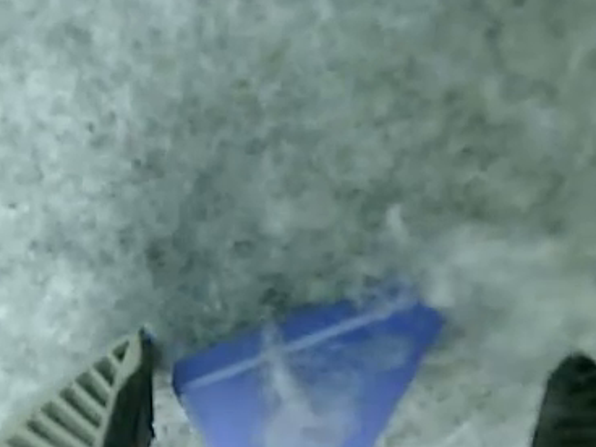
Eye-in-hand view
Quick one: depth of the dark blue triangle located at (302, 408), in m? Reply in plain English.
The range from the camera to the dark blue triangle located at (302, 408) is 0.123 m.
Compare the depth of the spot at (412, 384) and the spot at (258, 47); which is closer to the camera? Reply in plain English.
Looking at the spot at (412, 384) and the spot at (258, 47), the camera sits closer to the spot at (258, 47).
What's the camera's distance to the spot at (397, 94), in m? Reply in plain English.
Relative to the camera, the spot at (397, 94) sits at a depth of 0.104 m.
How far away does the spot at (434, 60) sit from the point where this was shot, in m? Reply in plain English.
Measured from the camera, the spot at (434, 60) is 0.103 m away.
Quick one: depth of the spot at (313, 178), in m? Reply in plain English.
The camera is separated from the spot at (313, 178) by 0.111 m.
For this image, determine the depth of the spot at (159, 41). I need it in m. Reply in plain English.
The picture puts the spot at (159, 41) at a depth of 0.103 m.
From the viewpoint of this shot, is the spot at (18, 251) under 0.2 m away? Write 1 for yes and 0 for no.
1
